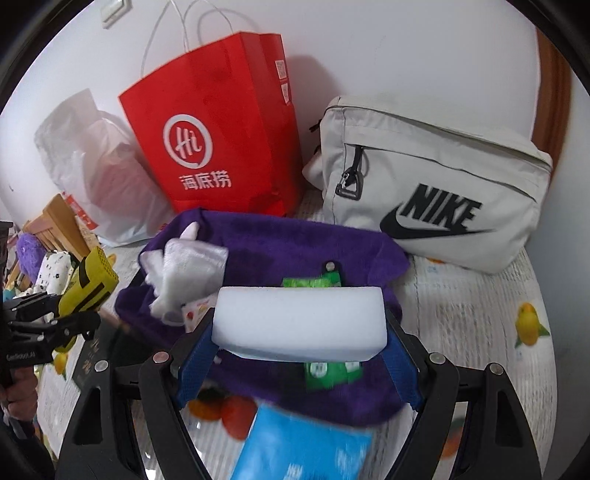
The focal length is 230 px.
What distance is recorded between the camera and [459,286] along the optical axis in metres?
0.232

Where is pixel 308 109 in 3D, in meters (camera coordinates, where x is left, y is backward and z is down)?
(-0.015, -0.317, -0.229)

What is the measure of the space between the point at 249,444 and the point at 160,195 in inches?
16.43

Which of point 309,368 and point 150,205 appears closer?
point 309,368

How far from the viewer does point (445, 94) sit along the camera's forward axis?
24.3cm

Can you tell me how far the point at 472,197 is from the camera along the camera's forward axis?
0.624 ft

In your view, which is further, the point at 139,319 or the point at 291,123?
the point at 291,123

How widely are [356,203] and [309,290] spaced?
0.180 meters

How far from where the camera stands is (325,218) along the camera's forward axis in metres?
0.314

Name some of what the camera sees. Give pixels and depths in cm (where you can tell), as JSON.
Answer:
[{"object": "white plastic glove", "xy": [184, 273], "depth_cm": 25.1}, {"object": "blue packet", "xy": [306, 443], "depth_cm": 11.4}, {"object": "yellow pouch", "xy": [92, 284]}, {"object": "pale grey bag", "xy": [435, 185], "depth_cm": 20.4}, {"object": "white sponge", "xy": [299, 321], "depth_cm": 9.8}, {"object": "red paper bag", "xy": [221, 140], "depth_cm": 24.2}]

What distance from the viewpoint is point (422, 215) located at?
0.224 m

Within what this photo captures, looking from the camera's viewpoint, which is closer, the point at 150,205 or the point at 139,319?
the point at 139,319

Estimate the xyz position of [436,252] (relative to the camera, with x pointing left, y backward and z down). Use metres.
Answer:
(-0.169, -0.244, 0.002)

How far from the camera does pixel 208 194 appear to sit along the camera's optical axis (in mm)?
319

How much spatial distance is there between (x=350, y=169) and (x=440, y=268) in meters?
0.170

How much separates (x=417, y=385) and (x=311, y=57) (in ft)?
1.268

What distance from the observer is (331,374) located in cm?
18.7

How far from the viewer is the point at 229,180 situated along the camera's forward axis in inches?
11.37
